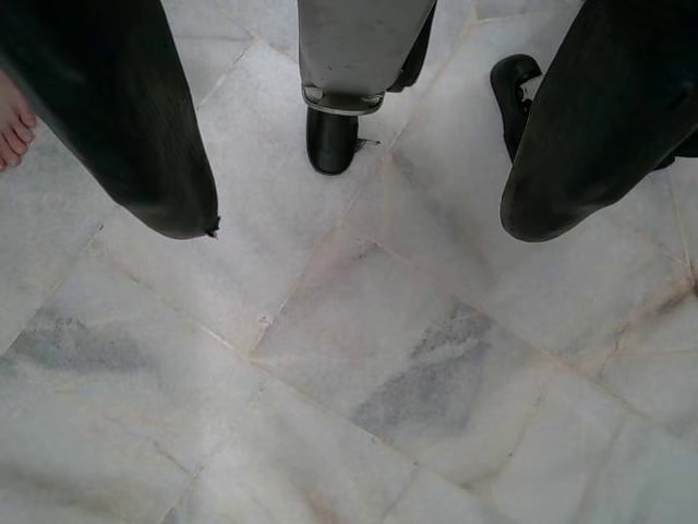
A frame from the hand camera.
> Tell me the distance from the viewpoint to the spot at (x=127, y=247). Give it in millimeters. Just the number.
607
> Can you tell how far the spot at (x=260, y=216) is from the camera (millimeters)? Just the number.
613
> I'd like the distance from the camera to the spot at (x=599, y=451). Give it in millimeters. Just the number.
677
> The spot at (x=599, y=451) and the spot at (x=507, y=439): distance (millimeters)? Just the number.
155
